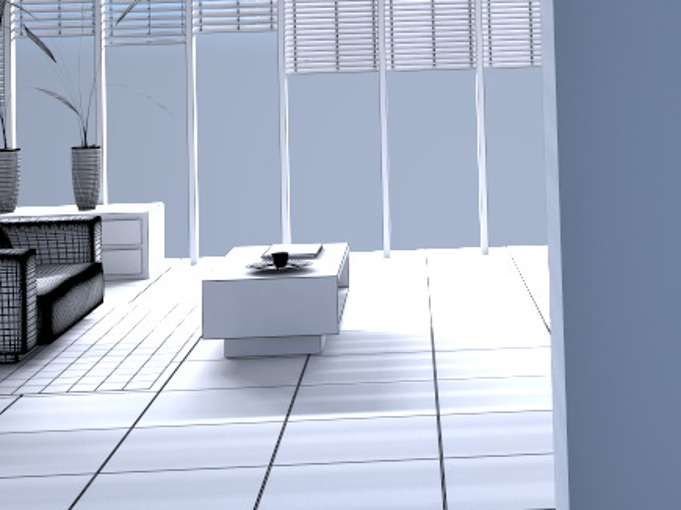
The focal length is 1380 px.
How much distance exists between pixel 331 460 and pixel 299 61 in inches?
211

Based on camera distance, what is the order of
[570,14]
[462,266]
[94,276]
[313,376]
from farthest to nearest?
1. [462,266]
2. [94,276]
3. [313,376]
4. [570,14]

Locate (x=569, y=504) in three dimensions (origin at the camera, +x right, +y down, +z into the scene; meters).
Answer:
(0.57, 0.61, 3.59)

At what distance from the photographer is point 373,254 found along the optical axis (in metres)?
10.4

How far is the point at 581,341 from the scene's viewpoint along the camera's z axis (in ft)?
12.8

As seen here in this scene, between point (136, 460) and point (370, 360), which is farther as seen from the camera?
point (370, 360)

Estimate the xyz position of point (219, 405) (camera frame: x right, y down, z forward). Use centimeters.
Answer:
(-49, 61, 605)

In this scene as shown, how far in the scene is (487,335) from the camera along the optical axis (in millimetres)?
7215

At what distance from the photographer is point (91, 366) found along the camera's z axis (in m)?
6.94

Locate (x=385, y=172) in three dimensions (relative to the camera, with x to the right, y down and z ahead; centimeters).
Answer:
(32, -58, 1006)

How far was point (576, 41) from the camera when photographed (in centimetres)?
378

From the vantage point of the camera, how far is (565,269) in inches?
152

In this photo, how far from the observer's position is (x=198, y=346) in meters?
7.31

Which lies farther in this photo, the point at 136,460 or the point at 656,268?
the point at 136,460

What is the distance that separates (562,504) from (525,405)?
2.03 meters

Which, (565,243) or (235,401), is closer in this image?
(565,243)

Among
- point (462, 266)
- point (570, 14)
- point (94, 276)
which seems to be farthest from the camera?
point (462, 266)

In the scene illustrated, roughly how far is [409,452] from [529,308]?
9.30 feet

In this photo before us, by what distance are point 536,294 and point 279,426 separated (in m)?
3.03

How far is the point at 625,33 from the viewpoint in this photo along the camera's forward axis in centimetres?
377

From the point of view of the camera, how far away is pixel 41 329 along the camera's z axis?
7.14m

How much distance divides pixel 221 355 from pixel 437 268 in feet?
9.22

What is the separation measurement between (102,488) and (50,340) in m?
2.28
